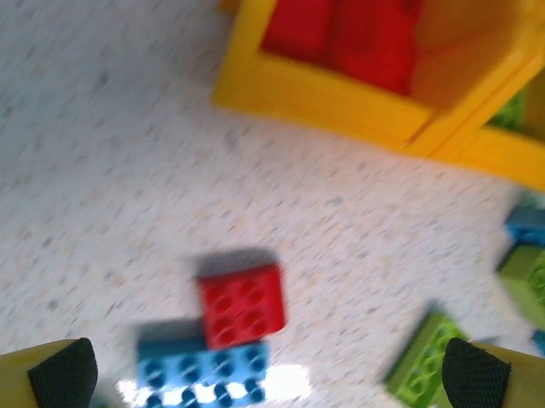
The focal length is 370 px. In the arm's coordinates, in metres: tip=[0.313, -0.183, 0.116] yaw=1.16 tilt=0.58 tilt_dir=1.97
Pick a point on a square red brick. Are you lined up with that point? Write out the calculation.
Square red brick: pixel (241, 303)
Going straight down, the gripper lands at: (187, 281)
Error right in the picture ≈ 0.022 m
Error up in the picture ≈ -0.009 m
Picture right, in the arm's axes = (cos(yaw), sin(yaw)) = (cos(1.16), sin(1.16)) = (0.399, 0.917)
Picture up, in the arm's axes = (-sin(yaw), cos(yaw)) = (-0.917, 0.399)
Move = error right × picture right + error up × picture up = 0.022 × (0.399, 0.917) + (-0.009) × (-0.917, 0.399) = (0.017, 0.017) m
New position = tip + move = (0.313, -0.183) + (0.017, 0.017) = (0.330, -0.166) m
Length of the move = √(0.017² + 0.017²) = 0.024 m
Lined up (within 0.02 m)? 0.024 ≥ 0.02, so no
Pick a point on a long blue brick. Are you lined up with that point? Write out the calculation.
Long blue brick: pixel (201, 377)
Going straight down, the gripper lands at: (187, 281)
Error right in the picture ≈ 0.001 m
Error up in the picture ≈ -0.041 m
Picture right, in the arm's axes = (cos(yaw), sin(yaw)) = (cos(1.16), sin(1.16)) = (0.399, 0.917)
Picture up, in the arm's axes = (-sin(yaw), cos(yaw)) = (-0.917, 0.399)
Move = error right × picture right + error up × picture up = 0.001 × (0.399, 0.917) + (-0.041) × (-0.917, 0.399) = (0.038, -0.015) m
New position = tip + move = (0.313, -0.183) + (0.038, -0.015) = (0.351, -0.198) m
Length of the move = √(0.038² + (-0.015)²) = 0.041 m
Lined up (within 0.02 m)? 0.041 ≥ 0.02, so no
